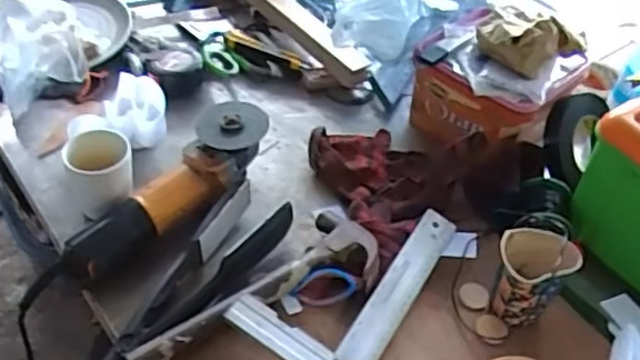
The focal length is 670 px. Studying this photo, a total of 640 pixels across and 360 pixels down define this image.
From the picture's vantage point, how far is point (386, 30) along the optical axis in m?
0.845

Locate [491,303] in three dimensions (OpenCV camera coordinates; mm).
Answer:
(185, 134, 723)

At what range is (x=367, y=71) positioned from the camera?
100.5 cm

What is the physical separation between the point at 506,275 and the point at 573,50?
1.119ft

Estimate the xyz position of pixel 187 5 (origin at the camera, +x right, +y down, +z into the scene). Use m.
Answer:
(-0.218, -0.287, 1.097)

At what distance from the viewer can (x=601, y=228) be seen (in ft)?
2.604

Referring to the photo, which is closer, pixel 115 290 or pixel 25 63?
pixel 115 290

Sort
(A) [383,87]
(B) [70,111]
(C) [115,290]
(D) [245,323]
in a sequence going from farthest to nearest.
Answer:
1. (A) [383,87]
2. (B) [70,111]
3. (C) [115,290]
4. (D) [245,323]

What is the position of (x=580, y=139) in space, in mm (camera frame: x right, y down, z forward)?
(381, -59, 979)

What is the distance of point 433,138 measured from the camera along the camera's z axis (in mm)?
935

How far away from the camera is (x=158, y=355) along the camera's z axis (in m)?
0.631

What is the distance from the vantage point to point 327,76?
3.316 feet

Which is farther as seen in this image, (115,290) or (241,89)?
(241,89)

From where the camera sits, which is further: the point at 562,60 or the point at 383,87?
the point at 383,87

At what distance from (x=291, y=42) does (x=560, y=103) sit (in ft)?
1.382

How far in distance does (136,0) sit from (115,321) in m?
0.596

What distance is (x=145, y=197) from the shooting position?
75.4 centimetres

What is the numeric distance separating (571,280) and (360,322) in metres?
0.263

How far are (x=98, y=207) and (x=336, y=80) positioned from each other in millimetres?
408

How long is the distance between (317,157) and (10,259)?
3.361 ft

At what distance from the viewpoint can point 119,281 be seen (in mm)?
731

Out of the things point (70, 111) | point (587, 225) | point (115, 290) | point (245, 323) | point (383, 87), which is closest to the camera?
point (245, 323)

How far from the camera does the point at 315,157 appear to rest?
0.882 m
